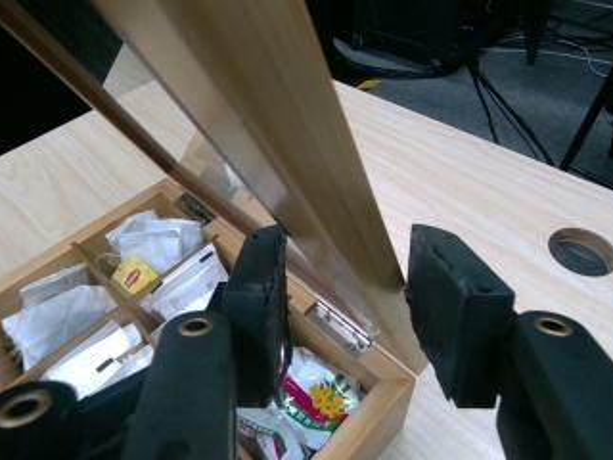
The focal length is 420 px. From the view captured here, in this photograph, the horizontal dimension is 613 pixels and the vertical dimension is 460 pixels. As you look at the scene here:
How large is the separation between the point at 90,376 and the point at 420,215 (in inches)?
10.88

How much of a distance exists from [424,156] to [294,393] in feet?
0.952

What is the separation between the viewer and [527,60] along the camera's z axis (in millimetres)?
1551

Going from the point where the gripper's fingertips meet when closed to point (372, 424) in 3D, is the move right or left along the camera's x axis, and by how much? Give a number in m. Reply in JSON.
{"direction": "right", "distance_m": 0.020}

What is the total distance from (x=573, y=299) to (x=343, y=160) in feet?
1.006

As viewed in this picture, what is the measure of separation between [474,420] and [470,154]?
0.857 ft

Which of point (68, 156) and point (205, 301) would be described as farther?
point (68, 156)

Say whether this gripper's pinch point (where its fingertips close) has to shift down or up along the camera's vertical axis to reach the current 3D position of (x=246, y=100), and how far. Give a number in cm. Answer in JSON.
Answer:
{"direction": "up", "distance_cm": 2.3}

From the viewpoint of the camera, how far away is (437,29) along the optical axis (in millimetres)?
1571

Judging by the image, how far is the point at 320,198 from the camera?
6.9cm

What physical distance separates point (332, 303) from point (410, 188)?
0.198 metres

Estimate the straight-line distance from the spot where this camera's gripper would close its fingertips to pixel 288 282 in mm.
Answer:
133

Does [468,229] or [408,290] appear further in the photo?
[468,229]

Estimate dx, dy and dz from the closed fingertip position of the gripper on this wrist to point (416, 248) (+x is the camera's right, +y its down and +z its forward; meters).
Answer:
(0.015, -0.002, -0.016)

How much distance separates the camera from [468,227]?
1.163ft

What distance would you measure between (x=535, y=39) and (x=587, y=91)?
27.5cm

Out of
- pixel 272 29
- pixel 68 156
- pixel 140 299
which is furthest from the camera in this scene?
pixel 68 156

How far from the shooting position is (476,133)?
1.430m

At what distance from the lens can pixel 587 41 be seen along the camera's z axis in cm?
172.9

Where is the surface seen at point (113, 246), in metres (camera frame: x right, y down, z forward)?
(-0.128, 0.011, 0.279)

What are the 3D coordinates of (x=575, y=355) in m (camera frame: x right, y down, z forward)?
(0.040, 0.019, 0.061)

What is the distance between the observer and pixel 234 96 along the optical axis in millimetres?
52

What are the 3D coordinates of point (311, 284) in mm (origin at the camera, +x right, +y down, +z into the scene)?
(3, 31, 239)

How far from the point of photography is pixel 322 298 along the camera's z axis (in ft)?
0.768

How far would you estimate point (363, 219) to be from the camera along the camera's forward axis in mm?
79

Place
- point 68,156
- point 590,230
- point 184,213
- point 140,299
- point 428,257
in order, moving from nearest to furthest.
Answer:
1. point 428,257
2. point 140,299
3. point 184,213
4. point 590,230
5. point 68,156

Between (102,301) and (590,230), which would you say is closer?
(102,301)
